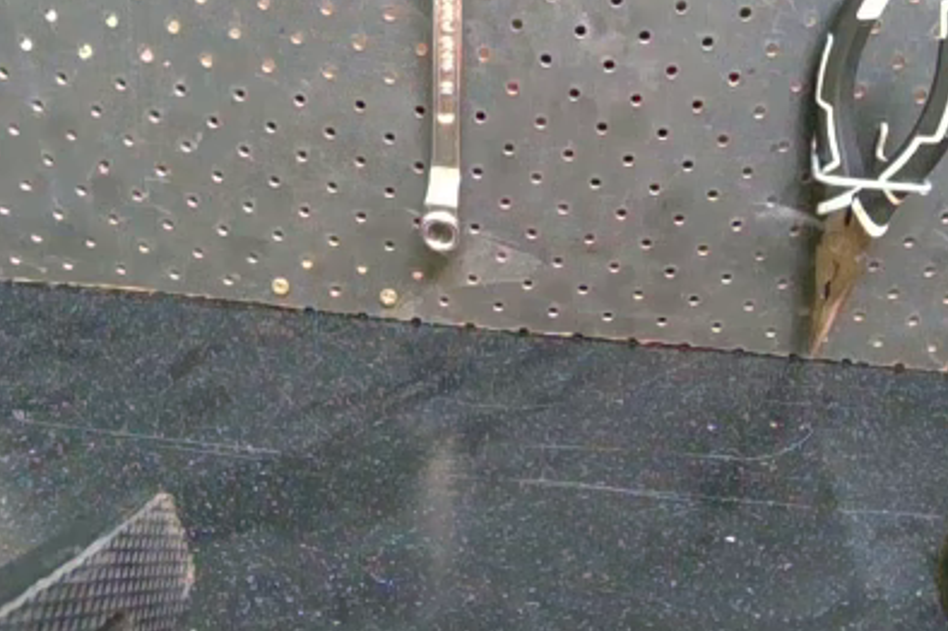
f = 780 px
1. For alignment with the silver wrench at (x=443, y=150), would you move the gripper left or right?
left
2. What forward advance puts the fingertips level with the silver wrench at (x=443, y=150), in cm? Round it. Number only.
25
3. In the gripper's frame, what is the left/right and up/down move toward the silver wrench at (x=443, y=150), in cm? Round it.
left: 6, then down: 4
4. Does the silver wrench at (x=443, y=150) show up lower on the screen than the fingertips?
no
